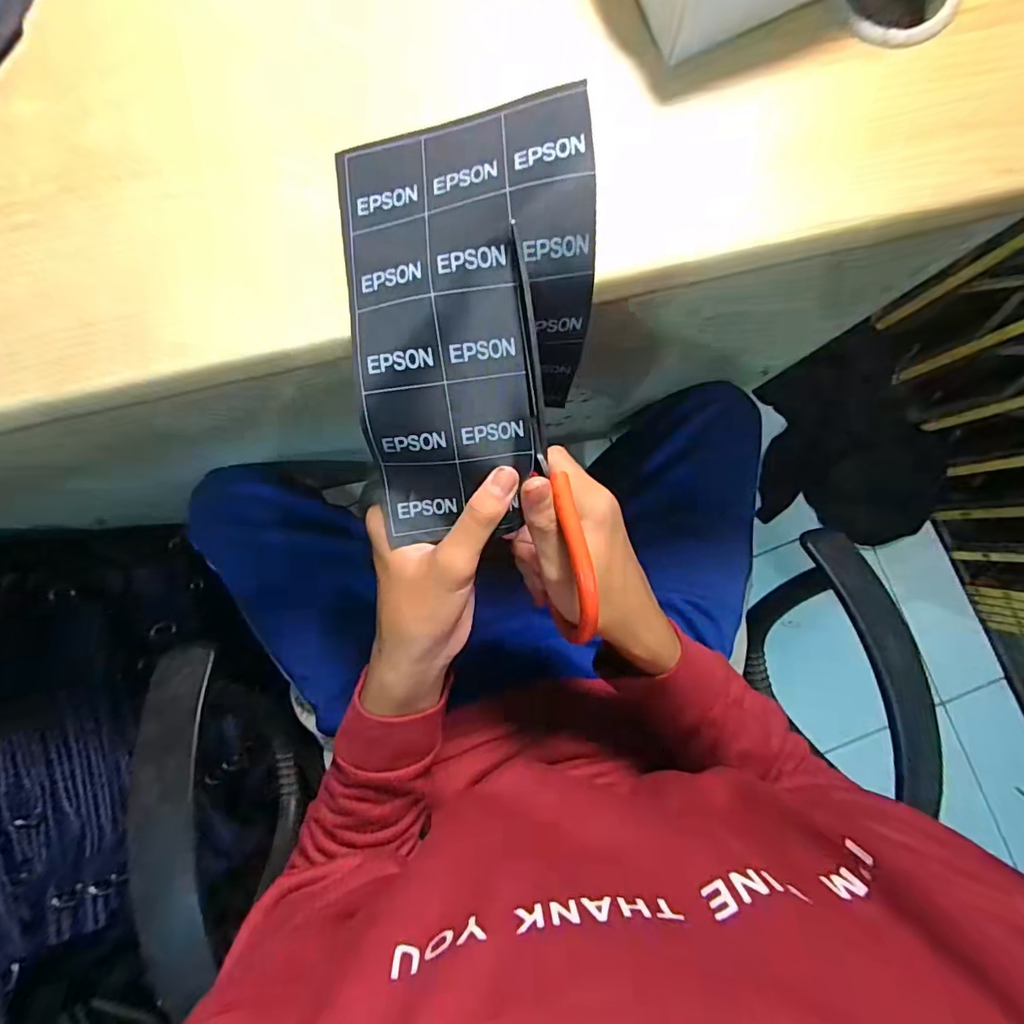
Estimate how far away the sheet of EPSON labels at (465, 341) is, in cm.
24.9
